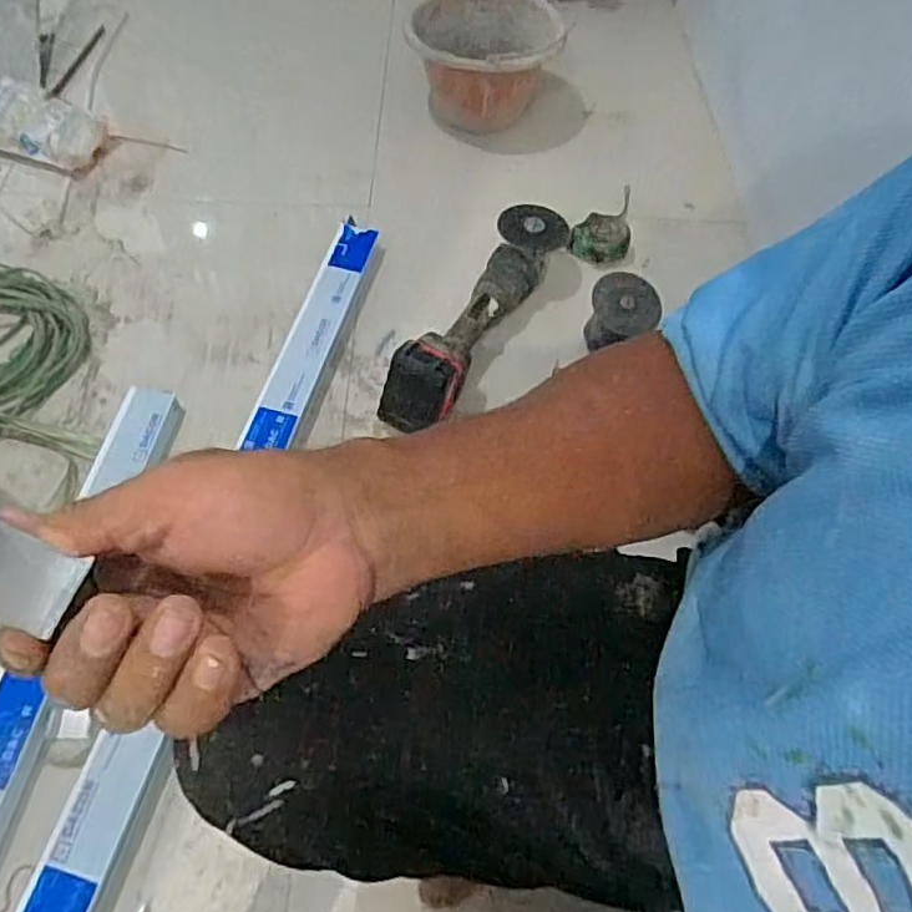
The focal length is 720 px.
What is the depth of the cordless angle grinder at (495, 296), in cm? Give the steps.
Endpoints: (544, 208), (389, 429)
Actual span ≈ 36.3 cm
Span in the image = √((544 − 389)² + (429 − 208)²) = 270 px
Distance from the camera = focal length × actual span ÷ span in the image = 720 × 36.3 ÷ 270 = 96.8 cm
